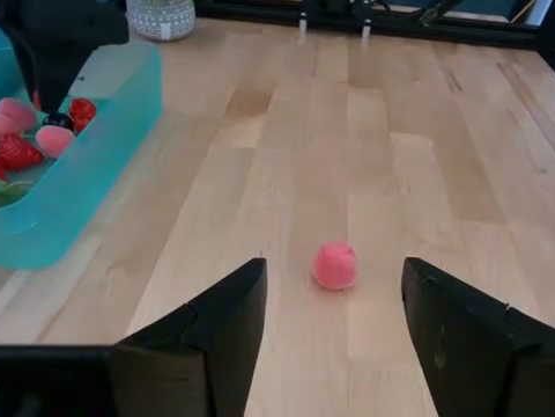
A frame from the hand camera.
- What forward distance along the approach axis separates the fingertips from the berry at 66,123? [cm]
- Roughly 26.7cm ahead of the tips.
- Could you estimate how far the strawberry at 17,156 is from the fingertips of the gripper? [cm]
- Close to 34.1cm.
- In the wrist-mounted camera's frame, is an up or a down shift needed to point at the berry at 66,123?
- Shift up.
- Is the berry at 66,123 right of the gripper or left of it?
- Pretty sure it's left.
